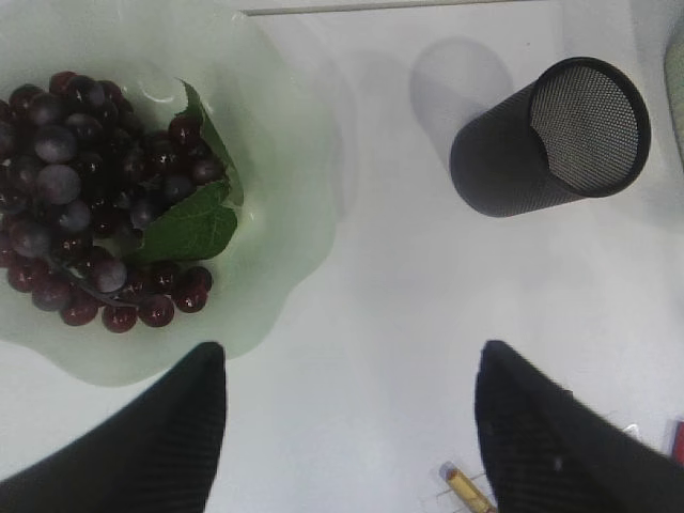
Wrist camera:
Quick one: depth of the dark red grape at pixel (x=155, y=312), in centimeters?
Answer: Around 29.3cm
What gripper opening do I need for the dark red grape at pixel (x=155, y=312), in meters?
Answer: Around 0.019m
